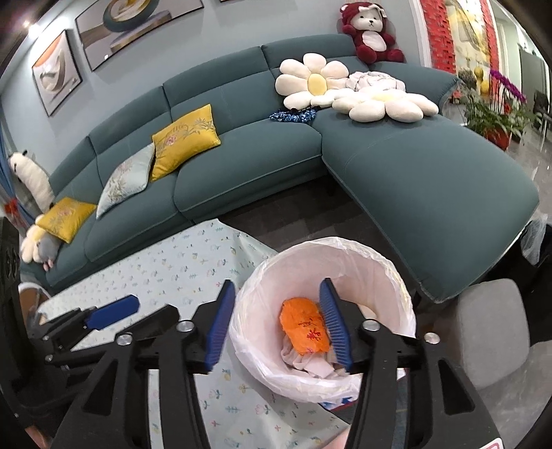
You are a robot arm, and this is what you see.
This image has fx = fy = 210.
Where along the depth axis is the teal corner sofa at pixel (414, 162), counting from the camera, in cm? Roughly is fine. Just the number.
51
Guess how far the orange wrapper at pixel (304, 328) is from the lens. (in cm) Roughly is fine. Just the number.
39
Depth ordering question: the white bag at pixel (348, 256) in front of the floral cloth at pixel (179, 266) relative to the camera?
yes
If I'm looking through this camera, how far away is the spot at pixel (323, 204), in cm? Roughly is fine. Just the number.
111
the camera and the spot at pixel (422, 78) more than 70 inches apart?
no
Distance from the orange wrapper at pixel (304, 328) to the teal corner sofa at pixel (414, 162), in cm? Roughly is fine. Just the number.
54
